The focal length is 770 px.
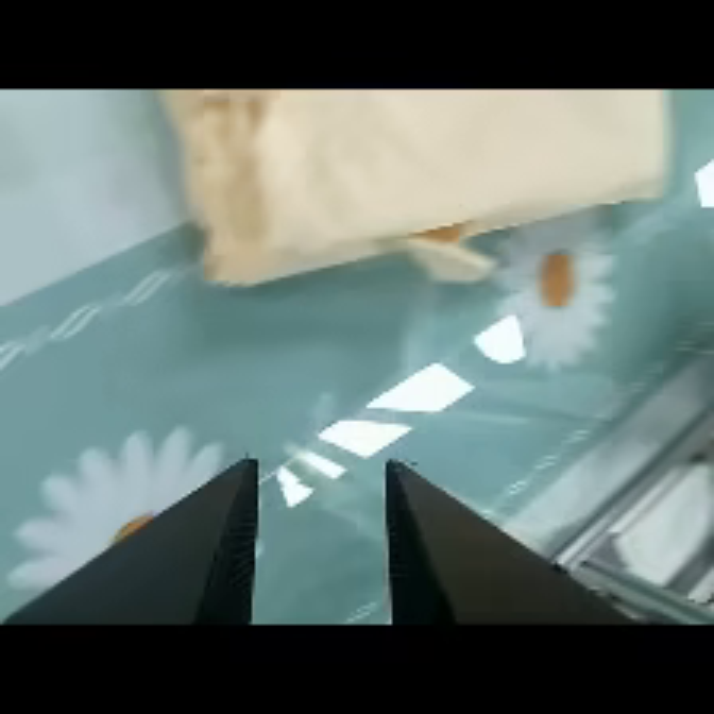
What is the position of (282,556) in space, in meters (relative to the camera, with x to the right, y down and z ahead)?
(-0.026, 0.096, 0.394)

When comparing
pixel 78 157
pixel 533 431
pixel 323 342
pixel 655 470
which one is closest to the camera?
pixel 78 157

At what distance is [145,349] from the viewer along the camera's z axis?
1.093ft

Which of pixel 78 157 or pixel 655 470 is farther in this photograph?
pixel 655 470

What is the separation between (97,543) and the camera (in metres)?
0.334

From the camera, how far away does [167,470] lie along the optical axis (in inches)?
13.73

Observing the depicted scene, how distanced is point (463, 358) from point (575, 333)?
0.107 meters

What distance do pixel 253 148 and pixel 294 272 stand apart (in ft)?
0.198

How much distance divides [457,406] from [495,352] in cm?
4.4

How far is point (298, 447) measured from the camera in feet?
1.279

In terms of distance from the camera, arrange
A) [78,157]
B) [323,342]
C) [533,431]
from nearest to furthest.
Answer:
[78,157]
[323,342]
[533,431]

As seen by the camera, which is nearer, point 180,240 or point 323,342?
point 180,240

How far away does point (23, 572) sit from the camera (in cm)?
31.7

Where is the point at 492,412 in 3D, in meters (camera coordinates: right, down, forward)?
(0.099, 0.027, 0.474)

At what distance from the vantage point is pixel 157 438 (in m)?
0.343

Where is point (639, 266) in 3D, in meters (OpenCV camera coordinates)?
(0.221, -0.075, 0.552)

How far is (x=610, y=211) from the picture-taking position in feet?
1.708

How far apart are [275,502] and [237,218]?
0.143m

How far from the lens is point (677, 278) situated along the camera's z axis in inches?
23.01

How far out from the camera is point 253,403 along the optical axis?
1.214 feet

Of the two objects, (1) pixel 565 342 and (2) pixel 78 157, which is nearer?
(2) pixel 78 157

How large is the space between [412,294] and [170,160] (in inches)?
6.10

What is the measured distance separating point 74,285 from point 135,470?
0.281 ft
